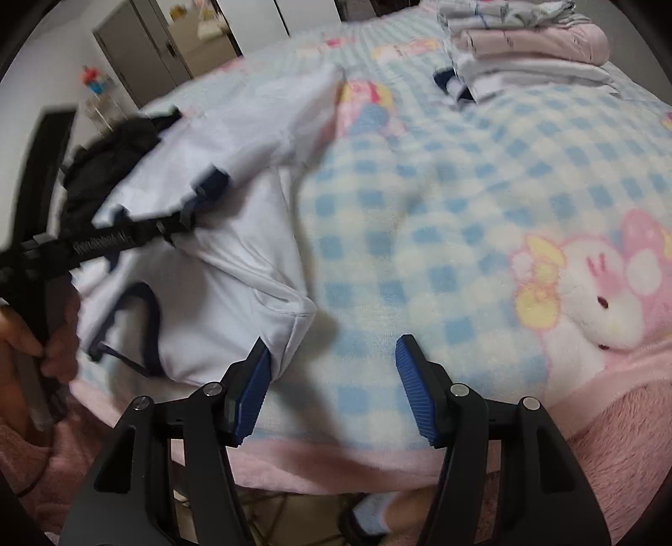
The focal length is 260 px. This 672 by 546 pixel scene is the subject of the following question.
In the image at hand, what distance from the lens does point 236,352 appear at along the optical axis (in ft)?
0.41

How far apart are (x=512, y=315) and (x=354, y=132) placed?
7.47 inches

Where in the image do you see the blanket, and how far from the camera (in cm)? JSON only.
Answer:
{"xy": [441, 210], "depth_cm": 13.0}

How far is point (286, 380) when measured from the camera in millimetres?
112

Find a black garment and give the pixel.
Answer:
(113, 159)

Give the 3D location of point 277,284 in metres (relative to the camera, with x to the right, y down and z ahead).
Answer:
(-0.028, 0.006, 0.124)

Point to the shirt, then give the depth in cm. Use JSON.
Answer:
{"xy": [235, 294], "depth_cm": 13.6}

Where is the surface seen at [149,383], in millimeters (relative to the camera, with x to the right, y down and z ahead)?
(-131, 79, 136)

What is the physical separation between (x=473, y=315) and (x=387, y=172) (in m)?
0.11

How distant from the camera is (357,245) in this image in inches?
5.31

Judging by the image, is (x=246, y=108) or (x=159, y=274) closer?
(x=159, y=274)

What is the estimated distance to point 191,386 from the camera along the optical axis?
0.431 ft

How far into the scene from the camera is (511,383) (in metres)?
0.08

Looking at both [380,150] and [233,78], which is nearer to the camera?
[380,150]

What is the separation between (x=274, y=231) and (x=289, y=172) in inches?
2.42

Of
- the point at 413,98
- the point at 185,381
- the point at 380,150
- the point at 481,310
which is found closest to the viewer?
the point at 481,310

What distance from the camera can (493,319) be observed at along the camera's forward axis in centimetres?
9.5

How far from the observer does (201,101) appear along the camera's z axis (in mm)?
605

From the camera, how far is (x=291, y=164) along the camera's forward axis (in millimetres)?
184

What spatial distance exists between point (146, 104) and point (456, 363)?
3.49m
